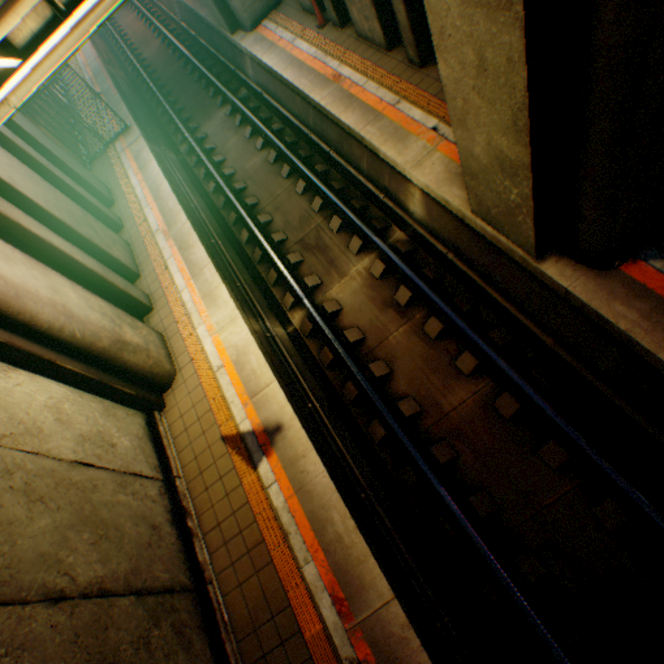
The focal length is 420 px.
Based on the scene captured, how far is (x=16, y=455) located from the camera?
17.2 feet

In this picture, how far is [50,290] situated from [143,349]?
1.93 metres

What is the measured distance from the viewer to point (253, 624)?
580 cm

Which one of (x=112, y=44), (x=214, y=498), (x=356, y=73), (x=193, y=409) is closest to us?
(x=214, y=498)

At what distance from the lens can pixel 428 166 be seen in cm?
842

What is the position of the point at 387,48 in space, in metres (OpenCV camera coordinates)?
(1.30, -6.70, 10.54)

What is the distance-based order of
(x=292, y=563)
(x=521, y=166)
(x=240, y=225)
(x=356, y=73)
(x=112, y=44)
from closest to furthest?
1. (x=521, y=166)
2. (x=292, y=563)
3. (x=356, y=73)
4. (x=240, y=225)
5. (x=112, y=44)

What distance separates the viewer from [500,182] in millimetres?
5906

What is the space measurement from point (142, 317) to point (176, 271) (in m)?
1.41

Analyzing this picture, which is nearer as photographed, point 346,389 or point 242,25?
point 346,389

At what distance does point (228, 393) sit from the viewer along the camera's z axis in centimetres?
800

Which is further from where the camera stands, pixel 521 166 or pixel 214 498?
pixel 214 498

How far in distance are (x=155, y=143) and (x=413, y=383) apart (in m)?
13.7

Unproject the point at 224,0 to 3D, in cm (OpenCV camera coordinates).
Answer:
(-351, -1067, 1436)

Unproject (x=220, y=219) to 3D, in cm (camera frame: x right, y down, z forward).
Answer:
(-349, -345, 1323)

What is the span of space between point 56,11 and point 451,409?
827 centimetres

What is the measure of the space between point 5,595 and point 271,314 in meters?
7.08

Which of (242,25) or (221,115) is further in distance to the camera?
(221,115)

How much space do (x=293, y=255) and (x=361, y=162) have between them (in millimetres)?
2813

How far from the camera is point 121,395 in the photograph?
7.79 metres

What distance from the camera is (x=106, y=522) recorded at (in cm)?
563

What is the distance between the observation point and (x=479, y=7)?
13.6ft

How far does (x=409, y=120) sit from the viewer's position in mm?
9256
